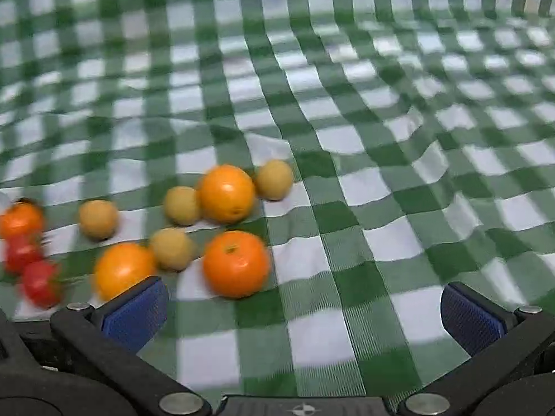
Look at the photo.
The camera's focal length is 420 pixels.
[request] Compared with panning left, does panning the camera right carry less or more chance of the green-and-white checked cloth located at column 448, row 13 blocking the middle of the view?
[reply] more
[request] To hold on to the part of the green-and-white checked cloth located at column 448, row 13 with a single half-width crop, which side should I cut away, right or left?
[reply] left
